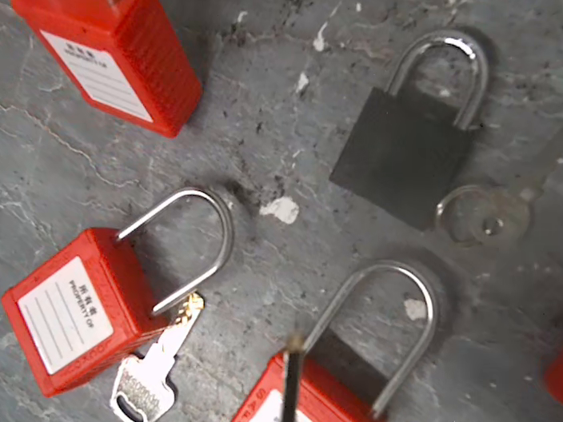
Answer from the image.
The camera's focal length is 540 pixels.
Which of the key at (141, 388) or the black padlock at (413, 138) would a right-to-left scan of the image pass over second?

the key

Would a robot be mistaken if it reported that the key at (141, 388) appears right of the black padlock in the camera image?

yes

